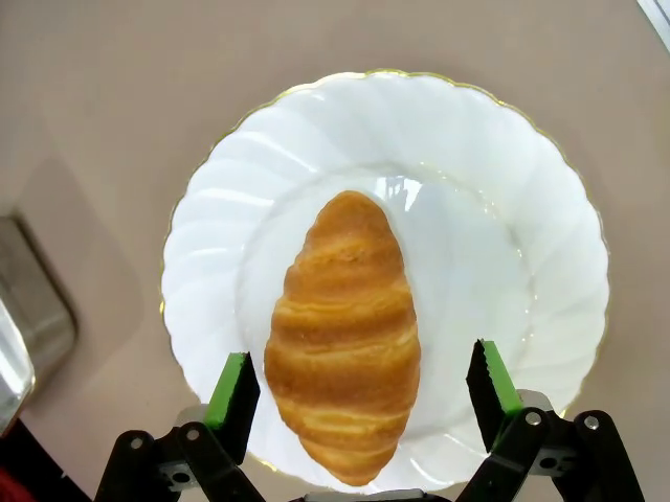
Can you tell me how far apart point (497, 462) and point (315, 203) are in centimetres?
12.6

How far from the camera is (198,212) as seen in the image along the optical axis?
6.68 inches

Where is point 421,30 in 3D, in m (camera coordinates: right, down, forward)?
(0.039, -0.102, 0.148)

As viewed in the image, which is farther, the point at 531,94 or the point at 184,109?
the point at 184,109

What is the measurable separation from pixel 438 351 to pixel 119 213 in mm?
188

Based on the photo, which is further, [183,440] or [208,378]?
[208,378]

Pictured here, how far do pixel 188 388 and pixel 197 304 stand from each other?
0.069 m

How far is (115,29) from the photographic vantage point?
6.49 inches

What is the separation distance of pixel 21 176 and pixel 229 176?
0.590 ft

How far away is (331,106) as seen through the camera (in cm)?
15.1

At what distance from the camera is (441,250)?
6.58 inches

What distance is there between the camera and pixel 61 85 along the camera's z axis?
17.8cm

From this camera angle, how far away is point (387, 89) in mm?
145

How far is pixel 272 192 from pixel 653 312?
0.722 feet

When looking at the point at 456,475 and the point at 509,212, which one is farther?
the point at 456,475

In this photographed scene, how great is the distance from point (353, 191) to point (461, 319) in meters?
0.080

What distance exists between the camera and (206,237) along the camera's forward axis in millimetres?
173

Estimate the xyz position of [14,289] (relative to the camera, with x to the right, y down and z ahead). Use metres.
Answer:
(-0.198, 0.020, 0.173)

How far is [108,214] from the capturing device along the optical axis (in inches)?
7.61

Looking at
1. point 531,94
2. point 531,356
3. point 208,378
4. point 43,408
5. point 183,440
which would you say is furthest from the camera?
point 43,408

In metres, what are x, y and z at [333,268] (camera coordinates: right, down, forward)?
(-0.001, 0.004, 0.147)

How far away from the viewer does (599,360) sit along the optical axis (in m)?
0.174

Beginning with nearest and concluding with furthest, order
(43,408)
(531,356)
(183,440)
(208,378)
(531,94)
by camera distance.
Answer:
(183,440) → (531,94) → (531,356) → (208,378) → (43,408)
